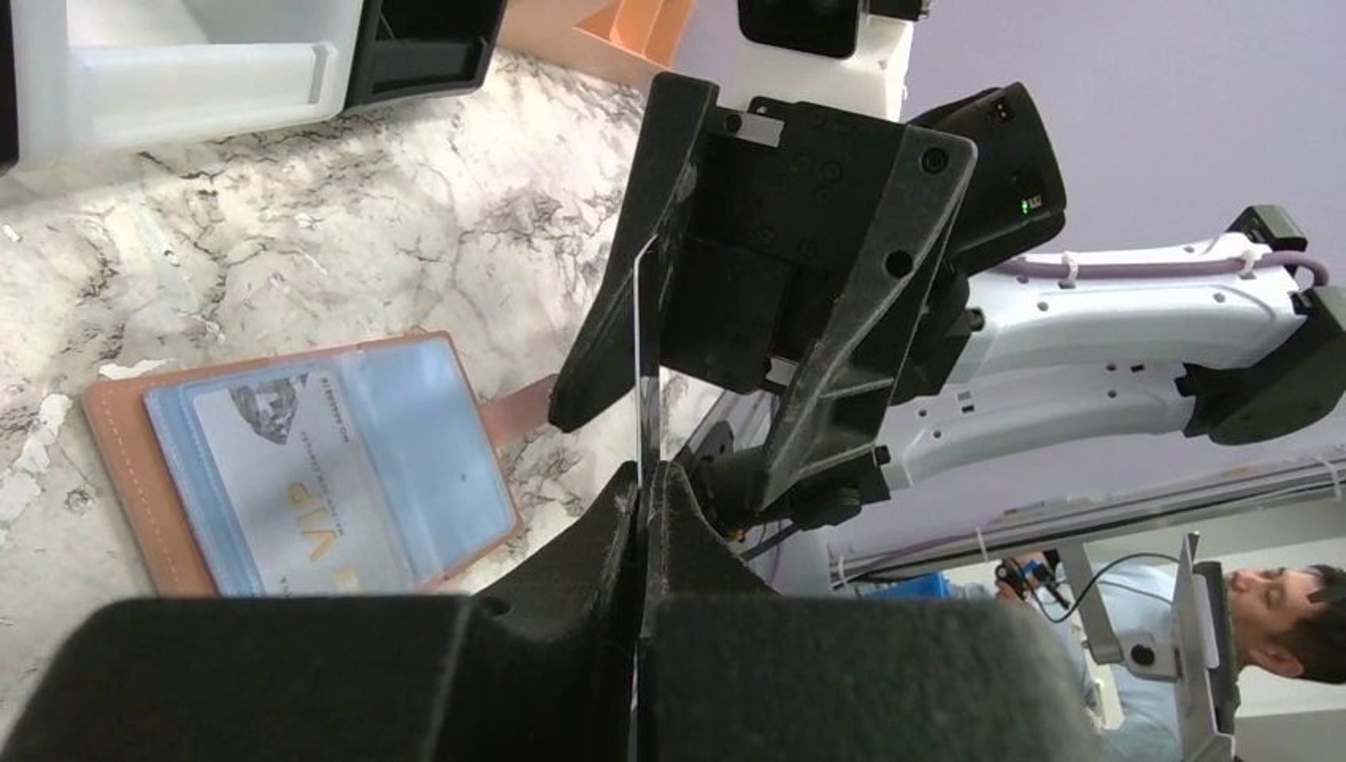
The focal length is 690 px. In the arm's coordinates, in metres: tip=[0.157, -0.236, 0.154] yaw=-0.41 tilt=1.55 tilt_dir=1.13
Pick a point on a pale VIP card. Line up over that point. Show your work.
Pale VIP card: pixel (278, 424)
Spot straight below the gripper: (213, 599)
Error right in the picture ≈ -0.008 m (as if seen from straight overhead; perspective puts the point's pixel right of the landing spot)
Error up in the picture ≈ 0.056 m
Picture right, in the arm's axes = (cos(yaw), sin(yaw)) = (cos(-0.41), sin(-0.41)) = (0.917, -0.399)
Picture up, in the arm's axes = (-sin(yaw), cos(yaw)) = (0.399, 0.917)
Move = error right * picture right + error up * picture up = -0.008 * (0.917, -0.399) + 0.056 * (0.399, 0.917) = (0.015, 0.055) m
Goal = tip + move = (0.157, -0.236) + (0.015, 0.055) = (0.172, -0.181) m
Length of the move = sqrt(0.015^2 + 0.055^2) = 0.057 m
Lined up to begin with (within 0.02 m)? 0.057 >= 0.02, so no
